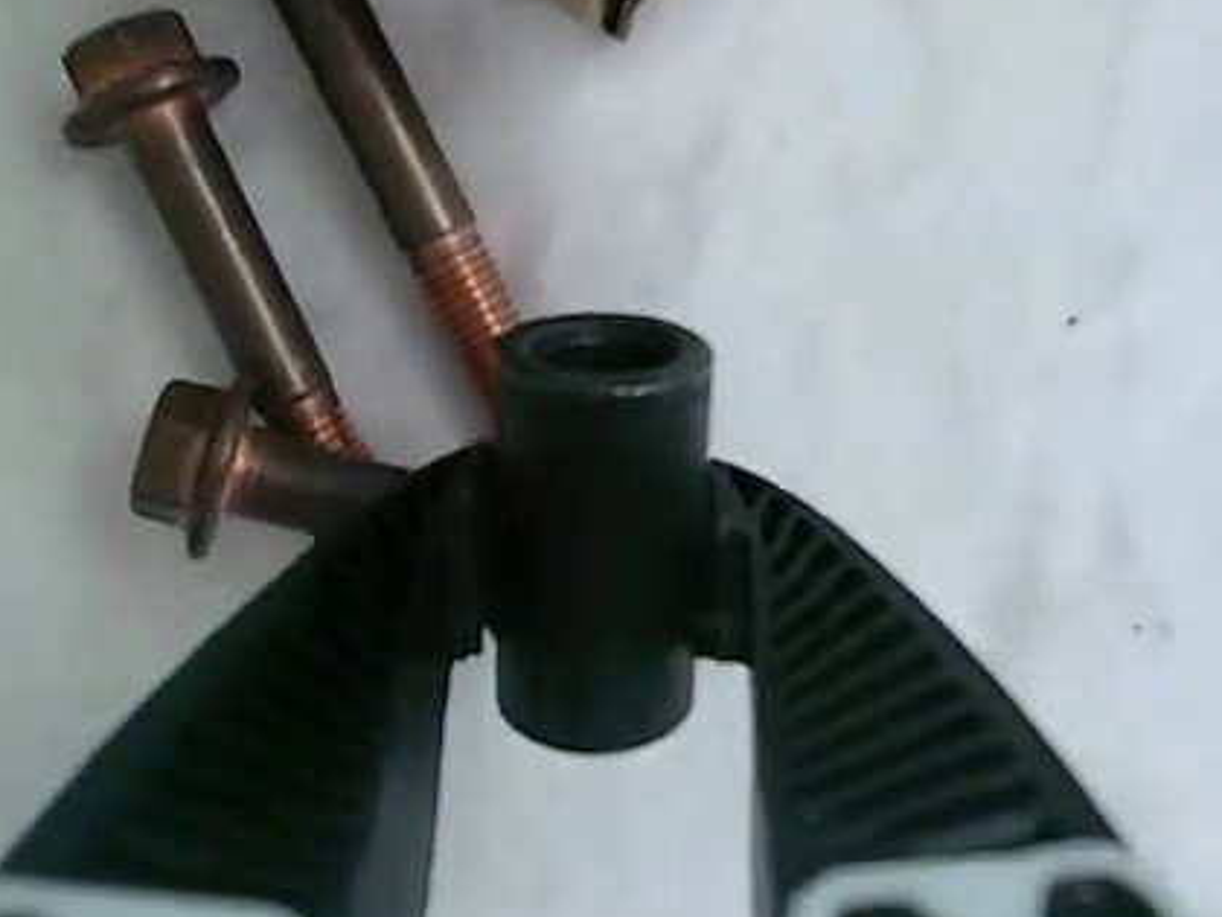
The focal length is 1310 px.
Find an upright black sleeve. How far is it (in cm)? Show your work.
Location: (603, 528)
Edges: (501, 532), (714, 532)
Apparent span = 714 - 501 = 213 px
Real span: about 1.9 cm
Depth = focal length * real span / apparent span = 1310 * 1.9 / 213 = 11.7 cm
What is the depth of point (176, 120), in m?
0.145
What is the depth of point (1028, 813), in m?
0.087
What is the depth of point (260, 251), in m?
0.150
